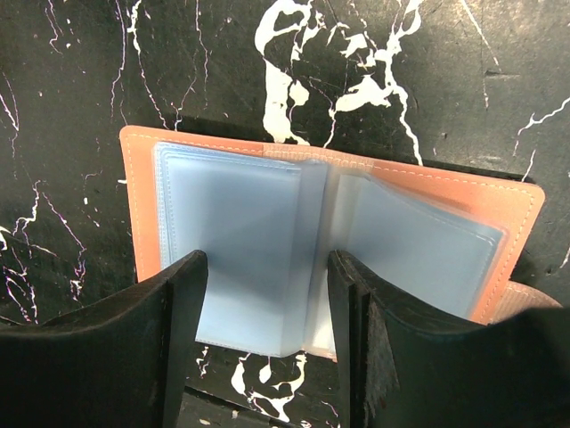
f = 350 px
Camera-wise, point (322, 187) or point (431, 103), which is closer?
point (431, 103)

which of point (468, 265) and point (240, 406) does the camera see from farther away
point (240, 406)

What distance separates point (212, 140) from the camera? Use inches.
5.7

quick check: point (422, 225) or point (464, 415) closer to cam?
point (464, 415)

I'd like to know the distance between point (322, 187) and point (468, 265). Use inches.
2.5

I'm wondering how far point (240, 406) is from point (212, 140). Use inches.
6.6

